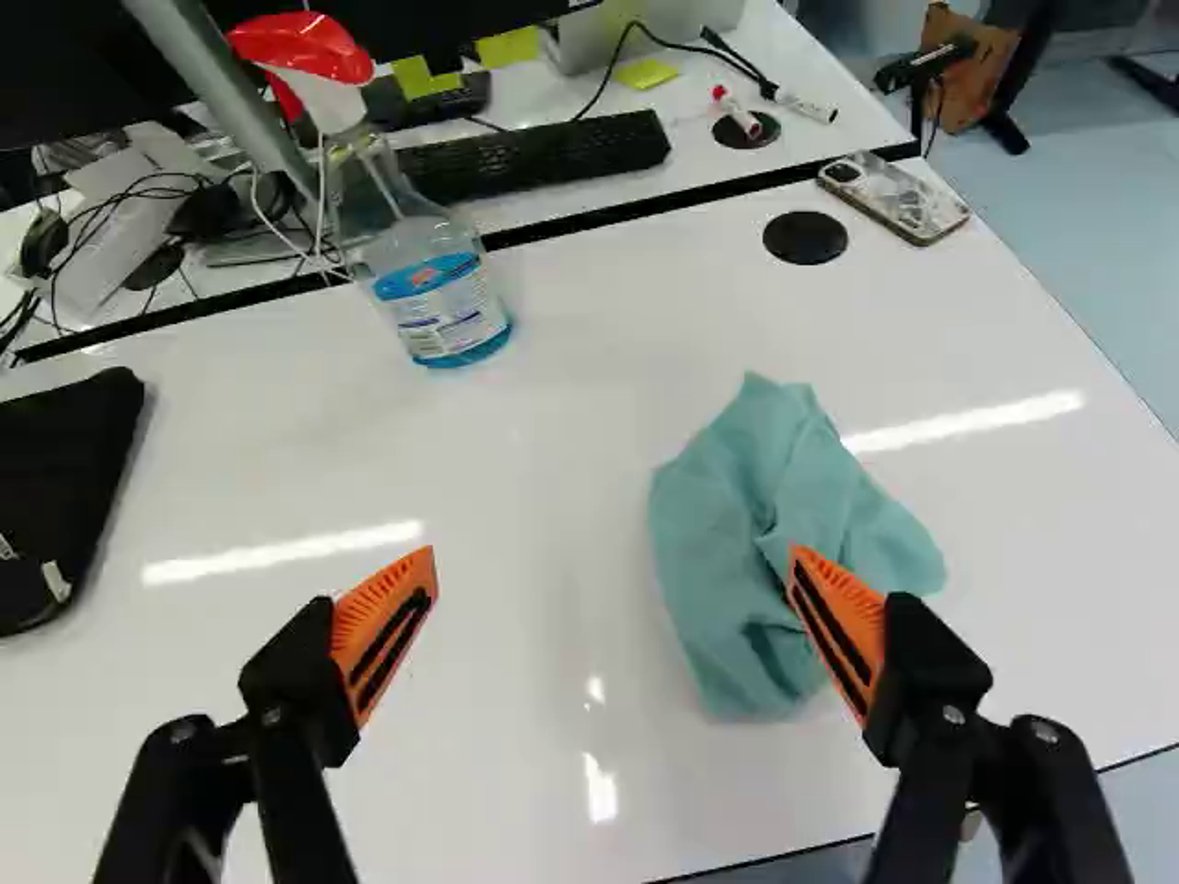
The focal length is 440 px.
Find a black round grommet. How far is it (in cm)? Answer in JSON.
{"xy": [800, 238], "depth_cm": 48.7}
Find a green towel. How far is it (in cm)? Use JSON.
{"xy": [767, 479], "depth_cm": 31.7}
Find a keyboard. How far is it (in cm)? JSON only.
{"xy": [492, 164], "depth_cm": 56.1}
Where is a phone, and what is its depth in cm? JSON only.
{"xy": [918, 210], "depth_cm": 47.7}
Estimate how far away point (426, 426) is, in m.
0.419
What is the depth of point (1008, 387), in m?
0.379
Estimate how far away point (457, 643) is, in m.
0.313
